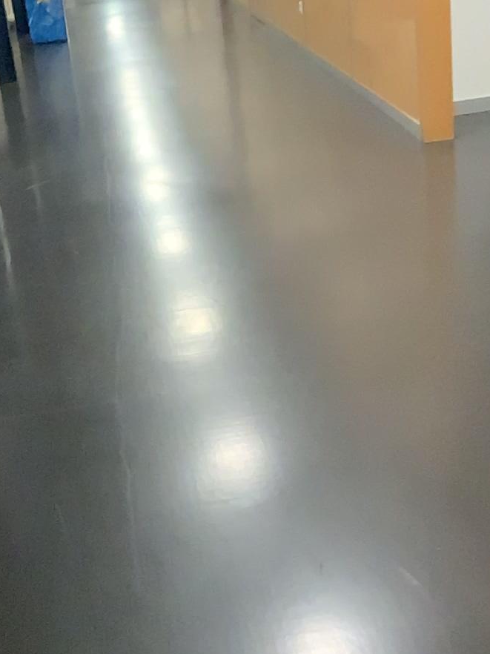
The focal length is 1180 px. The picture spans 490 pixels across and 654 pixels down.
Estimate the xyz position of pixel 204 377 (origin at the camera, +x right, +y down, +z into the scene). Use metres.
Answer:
(-0.12, 0.15, 3.47)

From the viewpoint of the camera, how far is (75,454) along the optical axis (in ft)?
10.1

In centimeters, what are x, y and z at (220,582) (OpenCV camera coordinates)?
(-5, 53, 247)

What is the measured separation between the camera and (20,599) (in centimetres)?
248

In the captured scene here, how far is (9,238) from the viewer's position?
4.89 meters

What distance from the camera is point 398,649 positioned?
2.21 m

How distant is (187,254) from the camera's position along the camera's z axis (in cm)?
455

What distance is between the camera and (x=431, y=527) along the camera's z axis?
2605mm

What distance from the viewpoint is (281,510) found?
8.93ft

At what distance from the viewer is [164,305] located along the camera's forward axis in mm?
4062

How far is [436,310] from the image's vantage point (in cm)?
381
